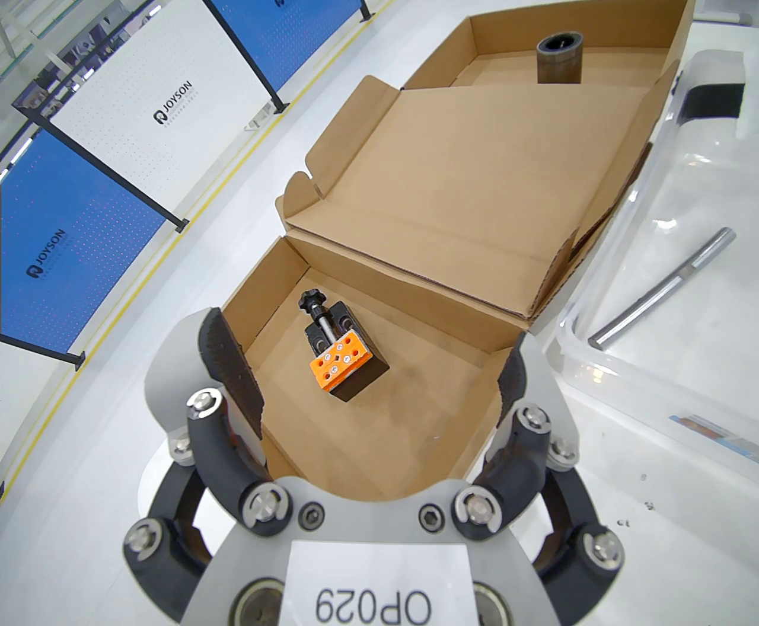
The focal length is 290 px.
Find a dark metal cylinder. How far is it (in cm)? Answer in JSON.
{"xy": [560, 53], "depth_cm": 29.6}
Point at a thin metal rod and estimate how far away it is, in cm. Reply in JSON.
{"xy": [654, 296], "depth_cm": 21.3}
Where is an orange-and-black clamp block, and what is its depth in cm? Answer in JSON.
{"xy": [348, 361], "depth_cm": 25.8}
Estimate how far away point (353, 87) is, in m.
2.140
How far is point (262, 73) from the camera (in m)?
2.279
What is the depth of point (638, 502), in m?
0.170
